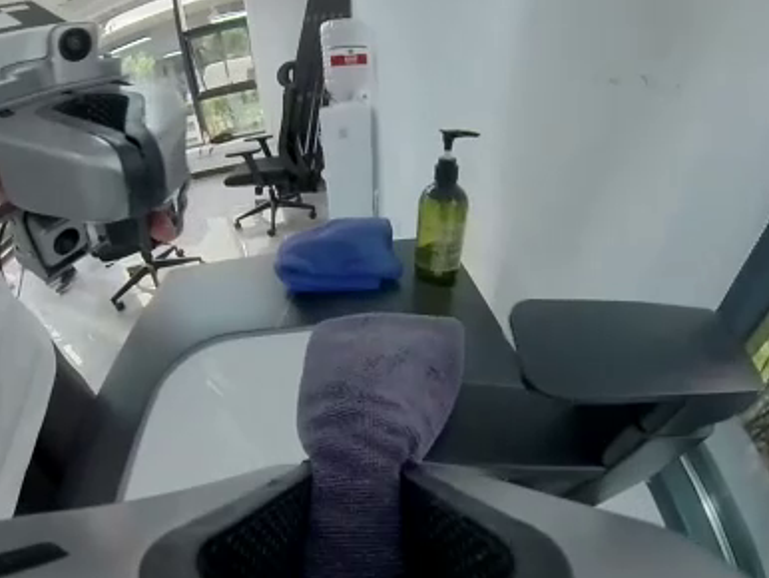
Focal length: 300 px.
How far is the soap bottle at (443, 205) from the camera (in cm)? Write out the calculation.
Actual size ≈ 5.8 cm
Edge pixels: (418, 202), (468, 209)
Apparent size = sqrt((468 - 418)^2 + (209 - 202)^2) = 50 px
Distance = focal length * actual size / apparent size = 300 * 5.8 / 50 = 34.8 cm
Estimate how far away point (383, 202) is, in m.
1.604
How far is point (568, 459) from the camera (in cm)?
10.4
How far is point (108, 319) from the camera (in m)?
1.687
